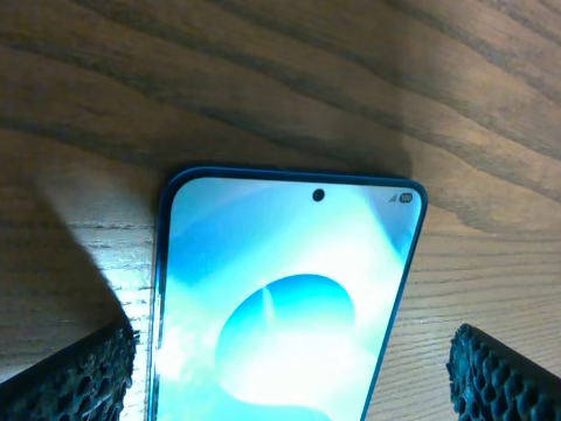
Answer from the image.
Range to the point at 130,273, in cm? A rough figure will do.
9 cm
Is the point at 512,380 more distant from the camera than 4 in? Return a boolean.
false
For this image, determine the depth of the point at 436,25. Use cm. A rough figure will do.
10 cm
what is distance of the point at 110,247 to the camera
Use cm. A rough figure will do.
9 cm
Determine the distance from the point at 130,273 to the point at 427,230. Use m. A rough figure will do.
0.10 m
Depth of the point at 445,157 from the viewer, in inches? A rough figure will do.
5 in
